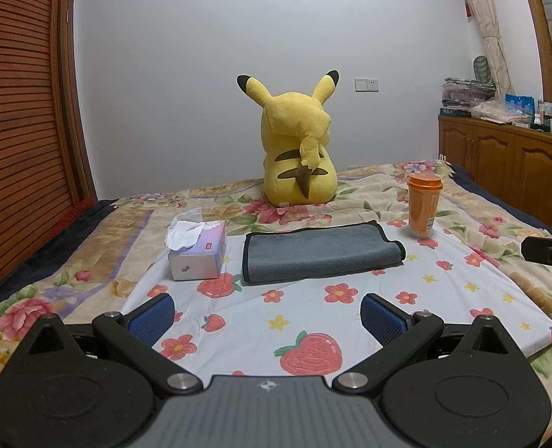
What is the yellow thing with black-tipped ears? It is a Pikachu plush toy.
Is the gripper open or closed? The gripper is open.
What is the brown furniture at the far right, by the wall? a wooden cabinet
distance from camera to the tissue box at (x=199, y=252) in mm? 494 mm
